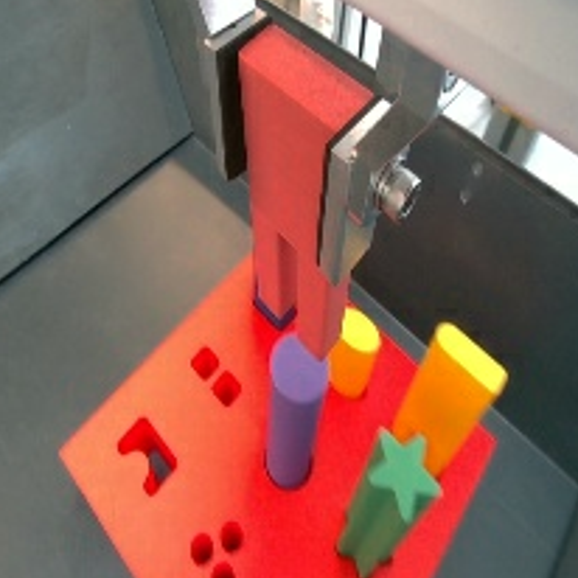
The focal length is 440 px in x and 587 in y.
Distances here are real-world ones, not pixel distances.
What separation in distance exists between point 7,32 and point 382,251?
1.367 feet

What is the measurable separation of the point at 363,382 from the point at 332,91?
0.775ft

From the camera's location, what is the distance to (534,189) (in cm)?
32.5

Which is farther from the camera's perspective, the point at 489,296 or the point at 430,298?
the point at 430,298

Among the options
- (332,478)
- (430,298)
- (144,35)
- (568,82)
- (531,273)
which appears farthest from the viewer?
(144,35)

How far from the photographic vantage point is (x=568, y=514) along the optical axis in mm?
368

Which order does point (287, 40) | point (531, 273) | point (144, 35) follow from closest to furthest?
point (287, 40), point (531, 273), point (144, 35)

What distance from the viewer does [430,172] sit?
1.229 feet

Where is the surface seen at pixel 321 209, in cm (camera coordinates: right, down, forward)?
(0.9, -1.8, 13.0)

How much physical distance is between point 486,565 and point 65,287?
0.42m

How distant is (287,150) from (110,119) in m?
0.43

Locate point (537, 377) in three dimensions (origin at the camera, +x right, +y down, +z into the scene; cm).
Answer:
(20.6, 5.5, 37.0)

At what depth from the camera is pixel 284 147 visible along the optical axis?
13.3cm

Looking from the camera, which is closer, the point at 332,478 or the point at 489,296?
the point at 332,478

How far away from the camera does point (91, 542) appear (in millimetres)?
327

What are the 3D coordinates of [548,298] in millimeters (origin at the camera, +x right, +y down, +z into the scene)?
(198, 6, 342)

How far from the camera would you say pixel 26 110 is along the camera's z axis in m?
0.44

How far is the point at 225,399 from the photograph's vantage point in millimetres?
362

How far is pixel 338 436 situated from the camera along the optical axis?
33.0 cm

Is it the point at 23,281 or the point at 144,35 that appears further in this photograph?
the point at 144,35

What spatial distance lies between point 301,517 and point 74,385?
0.735 feet

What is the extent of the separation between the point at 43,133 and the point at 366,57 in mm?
345

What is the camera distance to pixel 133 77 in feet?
1.65
